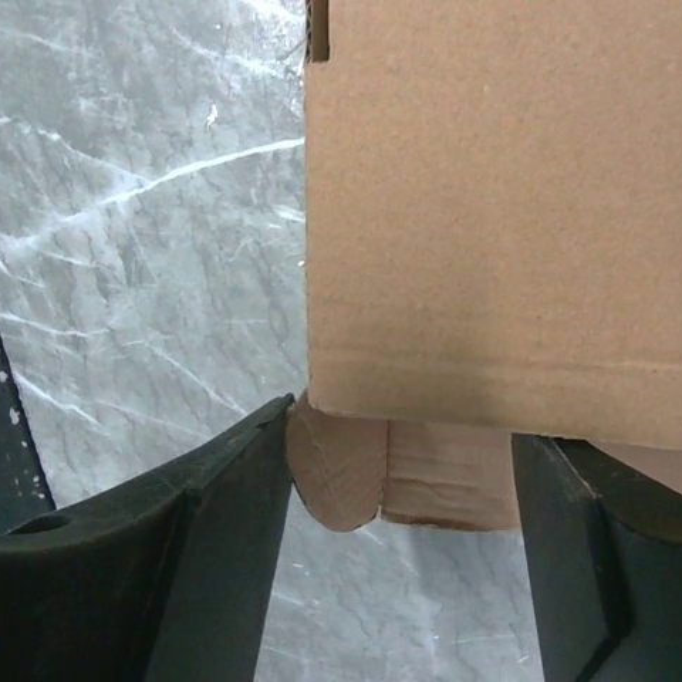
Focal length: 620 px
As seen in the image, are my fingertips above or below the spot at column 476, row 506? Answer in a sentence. In the image, the fingertips are above the spot at column 476, row 506.
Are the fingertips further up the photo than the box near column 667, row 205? No.
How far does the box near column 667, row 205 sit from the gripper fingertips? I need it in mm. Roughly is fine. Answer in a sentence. The box near column 667, row 205 is located 80 millimetres from the end effector's fingertips.
